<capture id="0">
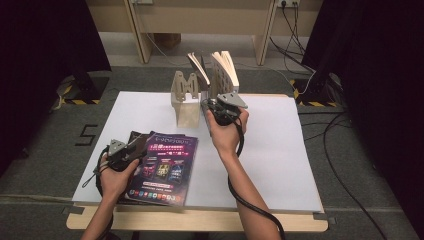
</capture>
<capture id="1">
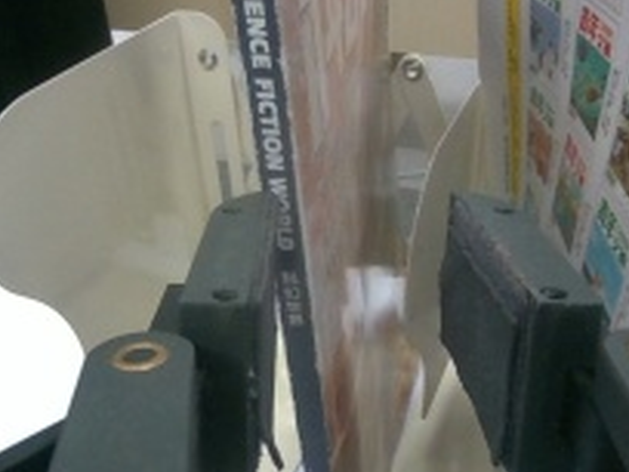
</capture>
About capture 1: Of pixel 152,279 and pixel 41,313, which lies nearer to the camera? pixel 152,279
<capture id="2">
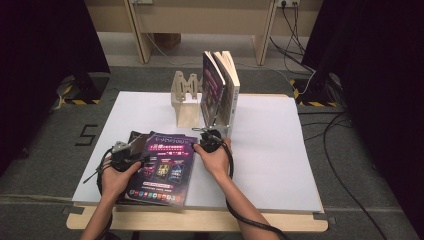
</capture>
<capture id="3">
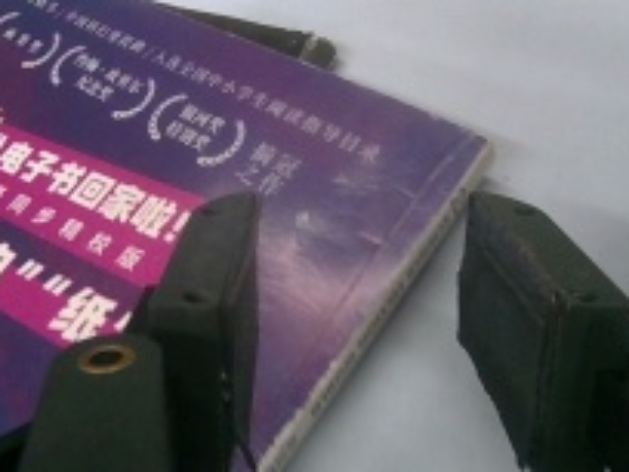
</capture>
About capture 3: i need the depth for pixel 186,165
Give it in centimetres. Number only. 15.3
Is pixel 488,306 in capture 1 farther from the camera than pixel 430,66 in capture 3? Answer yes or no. no
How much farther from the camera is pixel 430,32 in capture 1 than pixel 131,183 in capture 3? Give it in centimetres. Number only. 133.5
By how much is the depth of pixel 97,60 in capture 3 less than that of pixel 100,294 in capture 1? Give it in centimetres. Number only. 11.0
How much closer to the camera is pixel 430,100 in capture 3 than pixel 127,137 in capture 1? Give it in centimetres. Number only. 12.5
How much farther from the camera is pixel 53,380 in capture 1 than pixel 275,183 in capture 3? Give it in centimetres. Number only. 20.8
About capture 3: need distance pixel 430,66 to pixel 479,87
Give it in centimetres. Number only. 1.4
